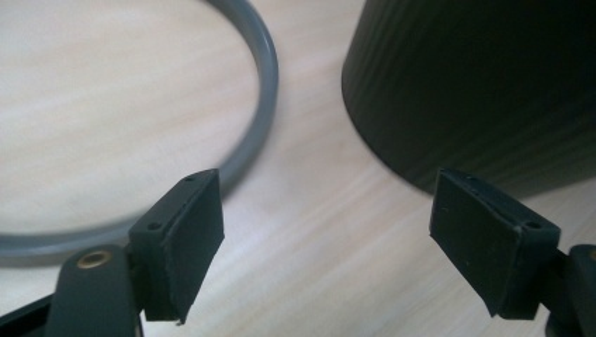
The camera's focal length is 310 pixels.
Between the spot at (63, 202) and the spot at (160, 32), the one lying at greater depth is the spot at (160, 32).
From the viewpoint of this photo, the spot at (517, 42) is 12 cm away.
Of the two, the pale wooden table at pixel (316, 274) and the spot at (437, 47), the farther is the pale wooden table at pixel (316, 274).
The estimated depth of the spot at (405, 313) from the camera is 18 cm.
